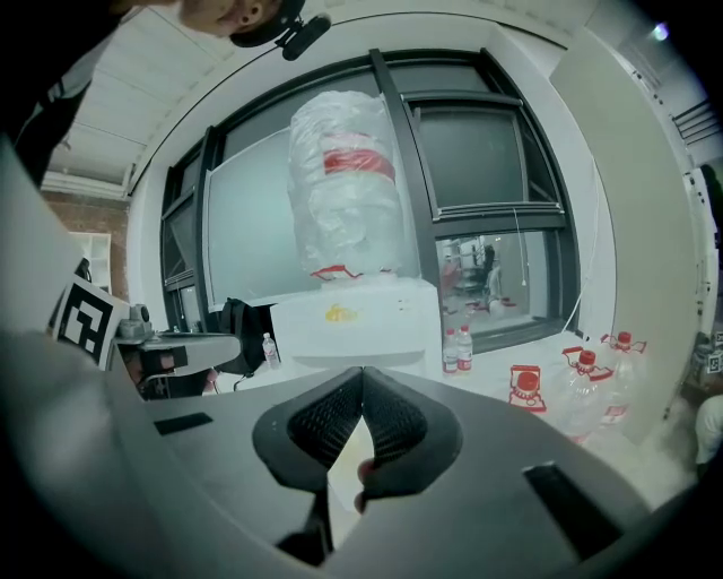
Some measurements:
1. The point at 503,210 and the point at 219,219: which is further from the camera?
point at 219,219
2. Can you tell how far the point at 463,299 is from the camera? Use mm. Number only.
926
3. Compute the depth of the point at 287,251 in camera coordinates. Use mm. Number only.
1020
